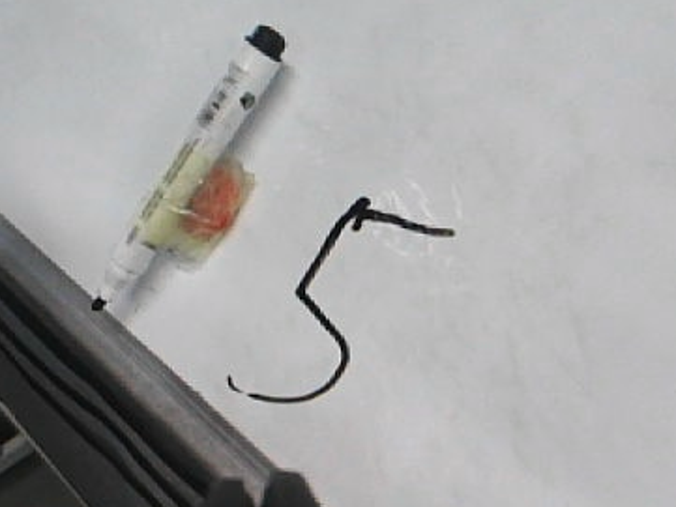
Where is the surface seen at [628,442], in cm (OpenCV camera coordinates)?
(8.2, 5.4, 26.7)

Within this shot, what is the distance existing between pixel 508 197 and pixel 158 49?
0.174 meters

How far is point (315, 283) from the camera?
1.091 ft

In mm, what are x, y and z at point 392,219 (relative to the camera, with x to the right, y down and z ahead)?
(18, -11, 318)

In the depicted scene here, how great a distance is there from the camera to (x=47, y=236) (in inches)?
16.41

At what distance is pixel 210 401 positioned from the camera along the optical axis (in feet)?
1.159

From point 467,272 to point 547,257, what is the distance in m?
0.027

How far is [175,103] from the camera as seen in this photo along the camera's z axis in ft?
1.249

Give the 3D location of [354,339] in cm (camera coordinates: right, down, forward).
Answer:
(0.6, 3.0, 32.0)

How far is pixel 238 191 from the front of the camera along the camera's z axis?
350mm

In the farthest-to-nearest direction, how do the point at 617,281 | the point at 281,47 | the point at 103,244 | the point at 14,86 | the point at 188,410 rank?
the point at 14,86 → the point at 103,244 → the point at 188,410 → the point at 281,47 → the point at 617,281

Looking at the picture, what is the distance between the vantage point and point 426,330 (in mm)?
306

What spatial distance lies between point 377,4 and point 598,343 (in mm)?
142

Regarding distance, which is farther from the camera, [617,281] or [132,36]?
[132,36]

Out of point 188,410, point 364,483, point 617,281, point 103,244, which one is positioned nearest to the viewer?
point 617,281

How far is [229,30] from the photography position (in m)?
0.369

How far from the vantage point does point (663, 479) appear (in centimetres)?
26.0

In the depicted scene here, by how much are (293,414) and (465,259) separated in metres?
0.086

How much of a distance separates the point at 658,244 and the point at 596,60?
2.32 inches

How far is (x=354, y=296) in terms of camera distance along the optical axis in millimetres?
322

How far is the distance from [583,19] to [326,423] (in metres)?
0.155

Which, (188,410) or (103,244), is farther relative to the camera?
(103,244)

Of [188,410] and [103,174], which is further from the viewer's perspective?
[103,174]
